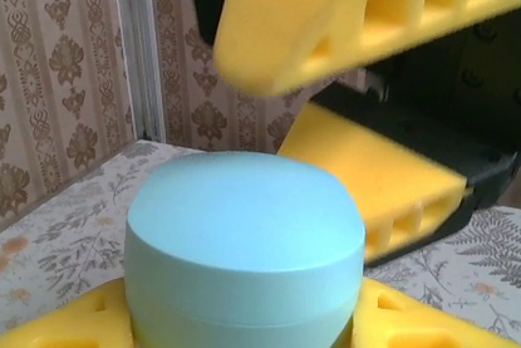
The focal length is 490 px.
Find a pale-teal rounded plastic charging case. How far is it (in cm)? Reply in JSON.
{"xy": [239, 285], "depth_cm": 6.4}
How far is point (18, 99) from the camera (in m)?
0.635
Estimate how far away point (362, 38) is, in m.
0.089
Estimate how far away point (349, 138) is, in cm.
15.0
